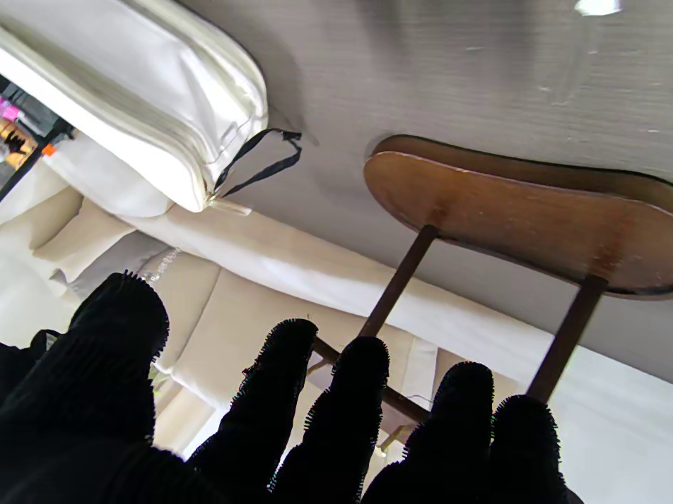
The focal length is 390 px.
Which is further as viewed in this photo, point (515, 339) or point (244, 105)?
point (515, 339)

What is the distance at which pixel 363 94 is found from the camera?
276 millimetres

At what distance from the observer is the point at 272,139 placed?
384 mm

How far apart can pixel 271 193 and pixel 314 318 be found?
0.658ft

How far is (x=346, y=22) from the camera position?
0.736 ft

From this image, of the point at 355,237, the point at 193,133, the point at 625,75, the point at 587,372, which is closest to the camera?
the point at 625,75

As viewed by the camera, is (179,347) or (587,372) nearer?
(587,372)

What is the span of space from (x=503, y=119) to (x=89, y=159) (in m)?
0.822

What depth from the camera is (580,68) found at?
178 millimetres

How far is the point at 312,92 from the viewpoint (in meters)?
0.305

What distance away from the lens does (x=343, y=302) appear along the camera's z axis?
57.0cm

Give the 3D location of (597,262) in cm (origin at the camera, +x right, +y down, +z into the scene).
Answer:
(17.6, 0.8, 27.9)

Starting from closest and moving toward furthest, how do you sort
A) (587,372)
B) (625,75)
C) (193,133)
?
(625,75)
(193,133)
(587,372)

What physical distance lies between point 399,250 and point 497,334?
15.4cm

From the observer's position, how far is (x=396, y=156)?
297 mm

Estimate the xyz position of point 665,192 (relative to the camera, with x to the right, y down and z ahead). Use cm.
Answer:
(15.9, -2.9, 20.4)

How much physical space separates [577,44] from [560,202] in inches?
3.94

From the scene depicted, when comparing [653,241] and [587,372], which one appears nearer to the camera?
[653,241]

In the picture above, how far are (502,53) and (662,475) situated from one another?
42.9cm

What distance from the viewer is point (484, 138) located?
9.79 inches

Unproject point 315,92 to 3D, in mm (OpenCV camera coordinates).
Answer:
(-17, -123, 303)

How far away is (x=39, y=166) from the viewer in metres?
0.780

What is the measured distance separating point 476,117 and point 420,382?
0.323 metres
